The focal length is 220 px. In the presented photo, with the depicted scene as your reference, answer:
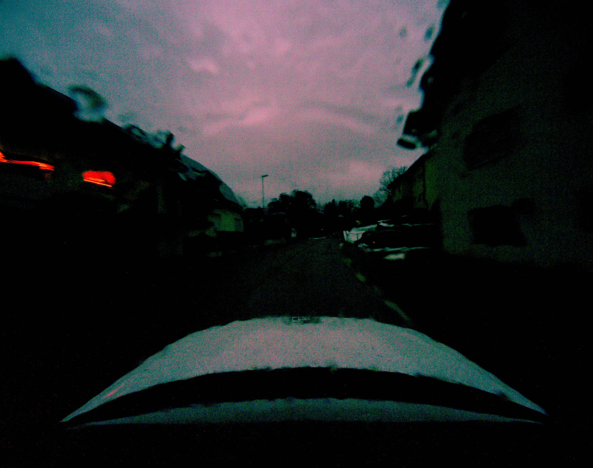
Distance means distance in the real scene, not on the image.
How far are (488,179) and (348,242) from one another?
18.4m

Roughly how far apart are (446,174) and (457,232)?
233 centimetres

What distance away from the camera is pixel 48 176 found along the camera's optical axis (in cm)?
781

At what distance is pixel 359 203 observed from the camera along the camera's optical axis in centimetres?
5257

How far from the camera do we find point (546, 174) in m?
5.28

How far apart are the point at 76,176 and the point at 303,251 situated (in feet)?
43.4

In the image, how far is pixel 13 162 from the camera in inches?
278

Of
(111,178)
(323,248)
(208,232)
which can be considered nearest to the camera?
(111,178)

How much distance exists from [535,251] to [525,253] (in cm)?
29

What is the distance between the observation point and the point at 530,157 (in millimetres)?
5635

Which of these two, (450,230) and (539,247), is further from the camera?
(450,230)

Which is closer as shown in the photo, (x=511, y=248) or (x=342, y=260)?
(x=511, y=248)

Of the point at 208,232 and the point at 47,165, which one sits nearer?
the point at 47,165

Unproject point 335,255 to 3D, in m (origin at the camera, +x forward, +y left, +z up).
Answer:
(14.24, -2.22, -1.44)

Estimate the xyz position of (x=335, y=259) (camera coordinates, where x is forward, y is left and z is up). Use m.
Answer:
(12.35, -1.92, -1.46)

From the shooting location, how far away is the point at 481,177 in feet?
23.5

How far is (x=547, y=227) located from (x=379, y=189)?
16.6 ft

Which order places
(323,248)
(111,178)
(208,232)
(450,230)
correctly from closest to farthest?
(450,230) → (111,178) → (208,232) → (323,248)

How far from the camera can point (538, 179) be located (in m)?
5.45

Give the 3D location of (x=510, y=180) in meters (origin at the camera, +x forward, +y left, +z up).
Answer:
(6.21, -5.86, 1.43)

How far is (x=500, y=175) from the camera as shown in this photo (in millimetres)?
6512

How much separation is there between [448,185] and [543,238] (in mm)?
3861

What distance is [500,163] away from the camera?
648 centimetres
